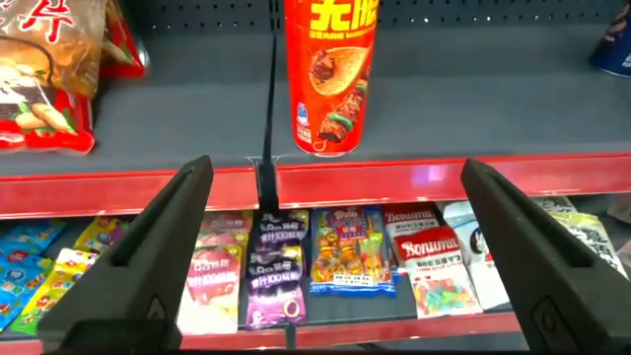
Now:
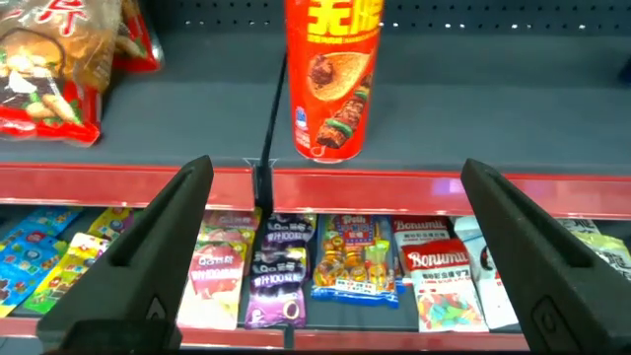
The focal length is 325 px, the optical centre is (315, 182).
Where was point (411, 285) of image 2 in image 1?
[407, 274]
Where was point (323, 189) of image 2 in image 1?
[327, 183]
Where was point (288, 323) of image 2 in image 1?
[289, 322]
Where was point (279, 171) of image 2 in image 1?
[283, 167]
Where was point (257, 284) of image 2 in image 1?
[255, 285]
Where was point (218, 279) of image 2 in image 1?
[215, 284]
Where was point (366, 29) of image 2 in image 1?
[365, 23]
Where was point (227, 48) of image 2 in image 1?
[213, 50]
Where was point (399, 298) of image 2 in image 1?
[396, 287]
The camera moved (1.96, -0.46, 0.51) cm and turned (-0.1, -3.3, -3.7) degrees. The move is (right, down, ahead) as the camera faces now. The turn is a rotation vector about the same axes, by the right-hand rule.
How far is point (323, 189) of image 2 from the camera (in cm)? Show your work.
In image 1: (327, 183)
Lens distortion: small
Without the rotation = (327, 183) rotated by (0.1, 3.3, 3.7) degrees = (346, 184)
Disparity in x = 346 - 323 = 23 px
Pixels from centre = 346 - 315 = 31 px
Depth = (focal length × move right - pixels from centre × move ahead) / disparity = (325 × 1.96 - 31 × 0.51) / 23 = (637 - 15.81) / 23 = 621.19 / 23 = 27.0 cm
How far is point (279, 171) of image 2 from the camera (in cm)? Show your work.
In image 1: (283, 167)
Lens distortion: small
Without the rotation = (283, 167) rotated by (0.1, 3.3, 3.7) degrees = (303, 165)
Disparity in x = 303 - 279 = 24 px
Pixels from centre = 303 - 315 = -12 px
Depth = (focal length × move right - pixels from centre × move ahead) / disparity = (325 × 1.96 - (-12) × 0.51) / 24 = (637 - (-6.12)) / 24 = 643.12 / 24 = 26.8 cm
